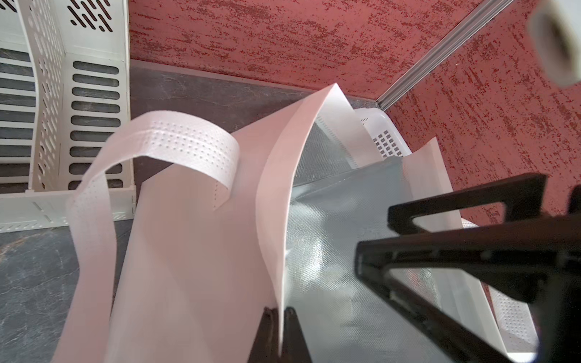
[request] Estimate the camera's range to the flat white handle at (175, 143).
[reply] 9.9cm
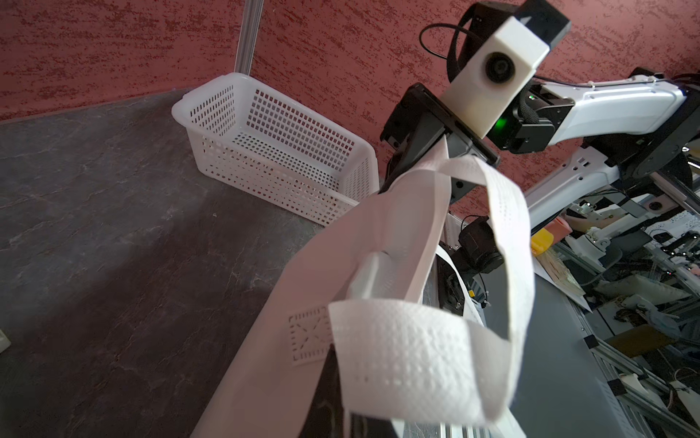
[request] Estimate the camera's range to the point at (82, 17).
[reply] 37.8cm
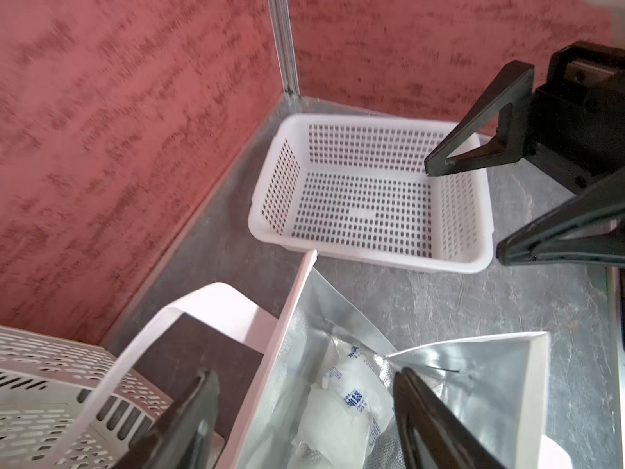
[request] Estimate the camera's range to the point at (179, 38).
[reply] 42.0cm
